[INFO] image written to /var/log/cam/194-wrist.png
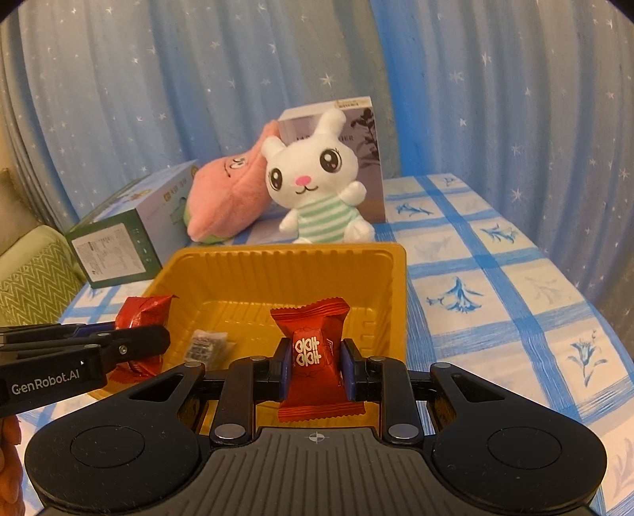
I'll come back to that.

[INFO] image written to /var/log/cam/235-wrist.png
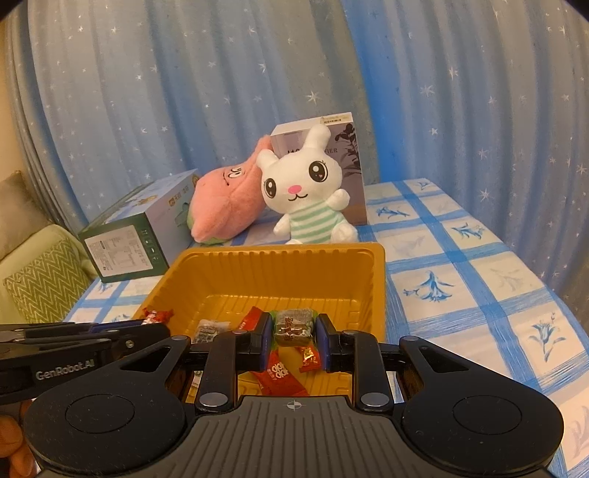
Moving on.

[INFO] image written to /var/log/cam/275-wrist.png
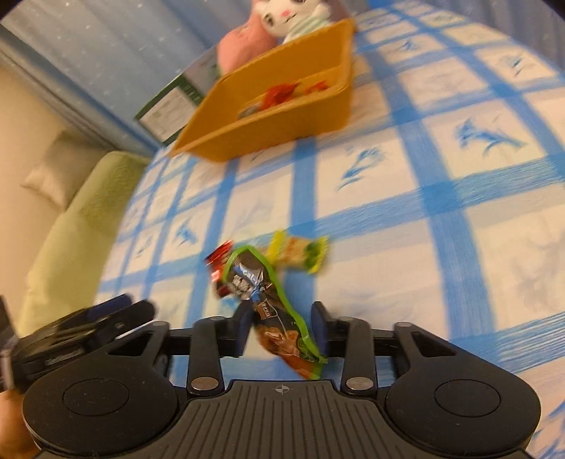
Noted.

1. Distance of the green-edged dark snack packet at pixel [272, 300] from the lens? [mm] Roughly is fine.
139 millimeters
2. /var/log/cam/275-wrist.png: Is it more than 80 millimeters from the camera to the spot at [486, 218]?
Yes
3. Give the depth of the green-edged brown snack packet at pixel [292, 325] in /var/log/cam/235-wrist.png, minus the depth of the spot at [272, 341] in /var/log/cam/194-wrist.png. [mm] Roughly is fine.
-167 millimeters
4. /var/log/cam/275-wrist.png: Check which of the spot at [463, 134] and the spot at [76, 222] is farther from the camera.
The spot at [76, 222]
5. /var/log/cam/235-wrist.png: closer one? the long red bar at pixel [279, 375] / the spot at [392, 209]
The long red bar at pixel [279, 375]
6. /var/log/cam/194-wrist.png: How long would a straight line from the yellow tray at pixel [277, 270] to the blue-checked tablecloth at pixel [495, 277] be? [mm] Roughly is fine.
252 millimeters
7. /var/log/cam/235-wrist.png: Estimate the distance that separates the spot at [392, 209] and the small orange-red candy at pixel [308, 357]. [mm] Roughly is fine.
354 millimeters
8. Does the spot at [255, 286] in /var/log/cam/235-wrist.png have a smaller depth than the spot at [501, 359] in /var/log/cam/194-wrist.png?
No
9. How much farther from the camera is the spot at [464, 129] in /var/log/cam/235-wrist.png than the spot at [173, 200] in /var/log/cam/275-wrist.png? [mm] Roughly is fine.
77 millimeters
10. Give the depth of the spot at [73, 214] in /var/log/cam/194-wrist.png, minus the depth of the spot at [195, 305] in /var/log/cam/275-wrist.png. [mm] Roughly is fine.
723 millimeters
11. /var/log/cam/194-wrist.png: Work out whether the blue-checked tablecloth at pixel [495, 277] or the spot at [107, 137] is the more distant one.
The spot at [107, 137]
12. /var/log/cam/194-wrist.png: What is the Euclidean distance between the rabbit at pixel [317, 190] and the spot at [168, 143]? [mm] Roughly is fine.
572 millimeters
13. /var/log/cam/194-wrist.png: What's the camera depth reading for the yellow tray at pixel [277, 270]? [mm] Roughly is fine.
314 millimeters
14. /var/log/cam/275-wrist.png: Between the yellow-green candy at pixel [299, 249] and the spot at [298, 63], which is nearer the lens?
The yellow-green candy at pixel [299, 249]
